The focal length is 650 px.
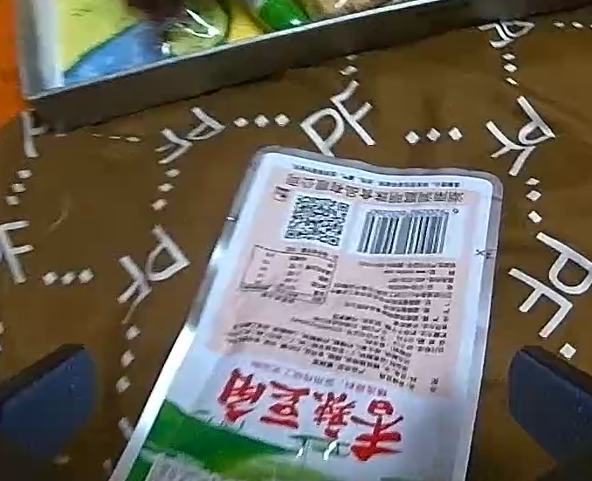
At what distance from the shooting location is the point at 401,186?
237 mm

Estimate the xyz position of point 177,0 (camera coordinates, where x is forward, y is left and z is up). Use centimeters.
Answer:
(28.9, 5.6, 11.3)

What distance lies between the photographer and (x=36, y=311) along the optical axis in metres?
0.23

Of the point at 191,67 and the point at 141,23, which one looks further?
the point at 141,23

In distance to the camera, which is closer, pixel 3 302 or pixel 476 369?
pixel 476 369

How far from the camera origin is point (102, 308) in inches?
8.79

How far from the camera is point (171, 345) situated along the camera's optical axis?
0.21 meters

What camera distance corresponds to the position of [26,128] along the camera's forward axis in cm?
27.2

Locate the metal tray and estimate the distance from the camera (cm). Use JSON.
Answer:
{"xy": [473, 17], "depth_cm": 26.6}

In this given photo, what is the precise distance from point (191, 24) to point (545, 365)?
232 millimetres

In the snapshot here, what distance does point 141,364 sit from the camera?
0.677 feet

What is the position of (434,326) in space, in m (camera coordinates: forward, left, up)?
(0.202, -0.044, -0.028)

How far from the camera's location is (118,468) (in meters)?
0.18

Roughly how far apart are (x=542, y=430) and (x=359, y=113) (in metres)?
0.17

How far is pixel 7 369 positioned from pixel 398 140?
172mm

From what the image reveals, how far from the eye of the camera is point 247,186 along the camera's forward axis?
9.62 inches

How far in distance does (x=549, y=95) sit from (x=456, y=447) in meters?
0.15

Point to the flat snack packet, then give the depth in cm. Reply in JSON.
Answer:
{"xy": [325, 332], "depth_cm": 20.3}
